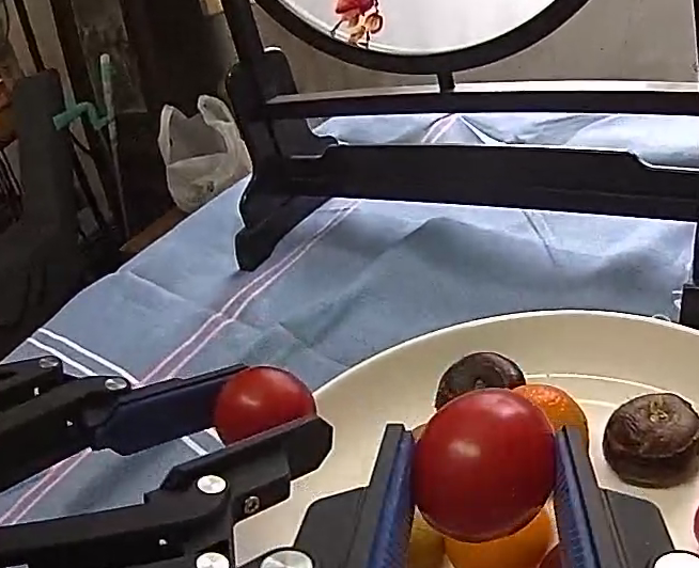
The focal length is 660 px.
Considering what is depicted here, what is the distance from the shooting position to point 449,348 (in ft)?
1.019

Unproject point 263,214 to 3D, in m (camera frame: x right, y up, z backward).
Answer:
(-0.070, 0.055, -0.525)

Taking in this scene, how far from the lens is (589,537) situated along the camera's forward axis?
3.33 inches

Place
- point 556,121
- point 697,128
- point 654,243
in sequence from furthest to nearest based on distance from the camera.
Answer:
point 556,121 → point 697,128 → point 654,243

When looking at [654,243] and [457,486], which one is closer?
[457,486]

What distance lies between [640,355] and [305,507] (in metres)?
0.165

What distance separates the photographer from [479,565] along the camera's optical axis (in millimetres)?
212

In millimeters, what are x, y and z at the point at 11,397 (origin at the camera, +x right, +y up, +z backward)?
(-105, -34, -180)

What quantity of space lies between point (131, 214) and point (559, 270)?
1.673 metres

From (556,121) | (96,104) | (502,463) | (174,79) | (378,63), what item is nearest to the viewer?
(502,463)

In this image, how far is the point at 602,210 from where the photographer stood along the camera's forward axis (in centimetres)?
37.8

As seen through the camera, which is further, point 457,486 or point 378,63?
point 378,63

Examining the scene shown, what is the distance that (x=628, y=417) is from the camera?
241mm

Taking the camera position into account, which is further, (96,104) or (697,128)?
(96,104)

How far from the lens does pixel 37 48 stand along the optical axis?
6.354 ft

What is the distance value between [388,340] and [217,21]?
1420mm

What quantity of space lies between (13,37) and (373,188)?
2.133 metres

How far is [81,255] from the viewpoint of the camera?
1952 millimetres

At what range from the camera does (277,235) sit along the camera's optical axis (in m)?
0.535

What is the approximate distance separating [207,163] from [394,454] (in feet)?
4.049

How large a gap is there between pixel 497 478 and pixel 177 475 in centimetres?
8.3

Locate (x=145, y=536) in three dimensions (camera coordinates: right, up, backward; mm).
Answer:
(-46, -54, -132)

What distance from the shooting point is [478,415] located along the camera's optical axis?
0.392 feet
